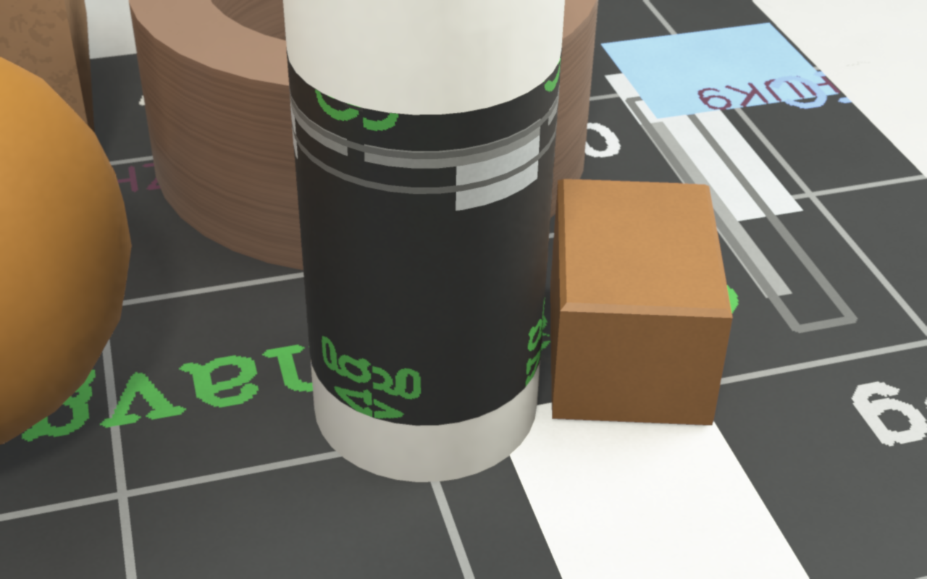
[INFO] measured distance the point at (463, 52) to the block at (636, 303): 7.1 centimeters
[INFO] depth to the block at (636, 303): 24.7 centimeters
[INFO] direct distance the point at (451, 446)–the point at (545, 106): 6.9 centimeters
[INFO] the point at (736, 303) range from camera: 29.5 centimeters
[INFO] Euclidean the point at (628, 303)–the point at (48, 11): 15.0 centimeters
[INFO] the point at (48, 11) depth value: 30.0 centimeters
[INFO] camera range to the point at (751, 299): 29.6 centimeters
